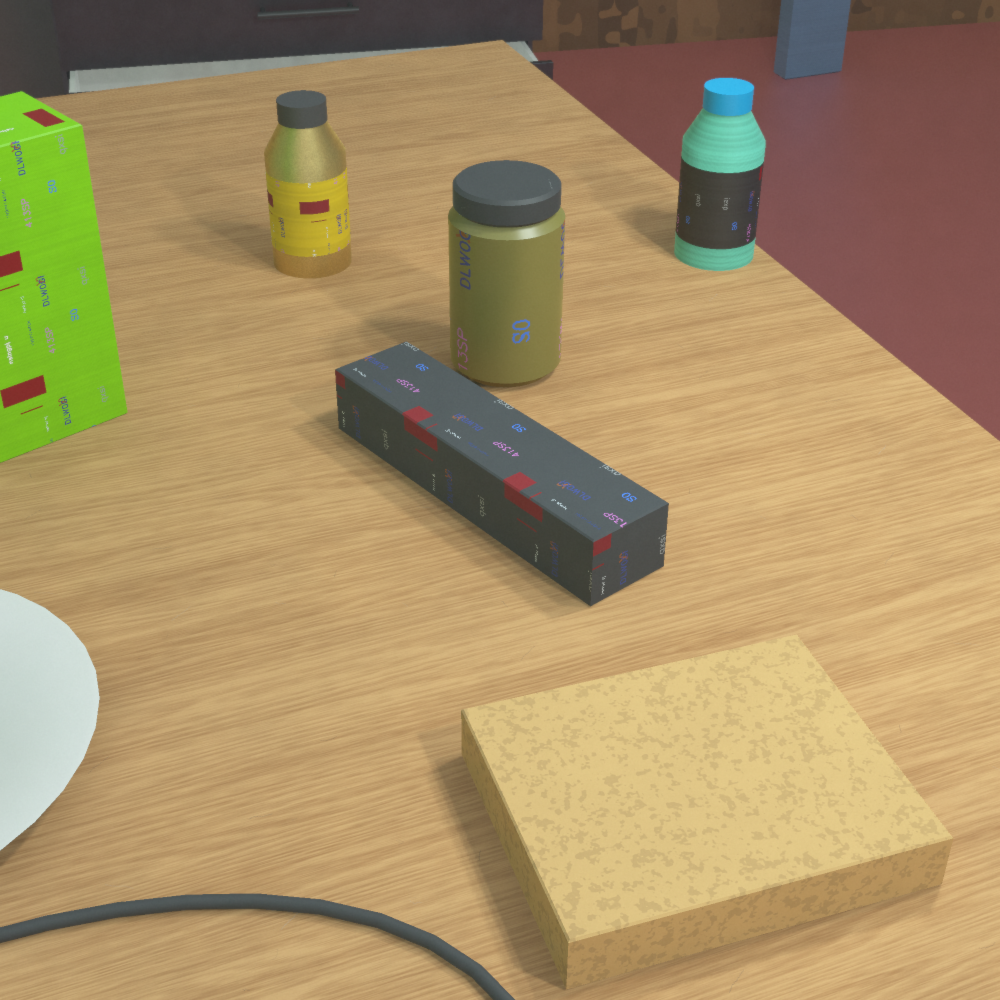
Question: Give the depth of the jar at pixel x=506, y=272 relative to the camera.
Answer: 32 inches.

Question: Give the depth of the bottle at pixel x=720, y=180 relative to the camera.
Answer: 37 inches.

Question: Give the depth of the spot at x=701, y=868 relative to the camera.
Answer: 21 inches.

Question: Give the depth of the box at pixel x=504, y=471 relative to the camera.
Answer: 28 inches.

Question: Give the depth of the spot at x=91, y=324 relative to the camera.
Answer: 31 inches.

